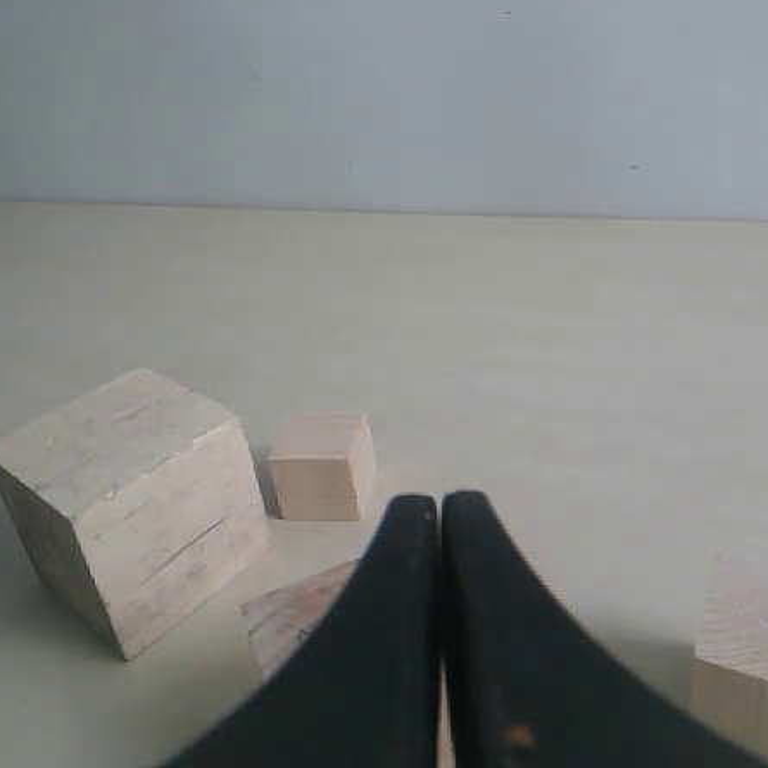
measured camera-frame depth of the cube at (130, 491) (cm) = 34.1
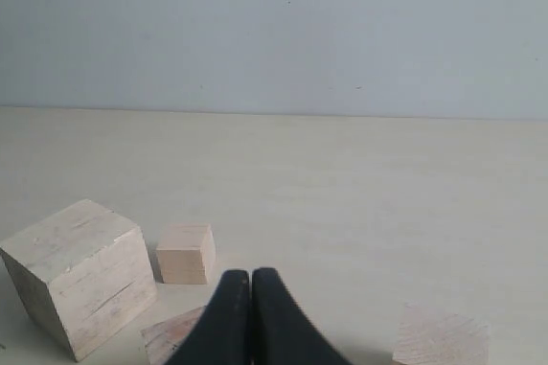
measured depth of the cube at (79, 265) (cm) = 34.0
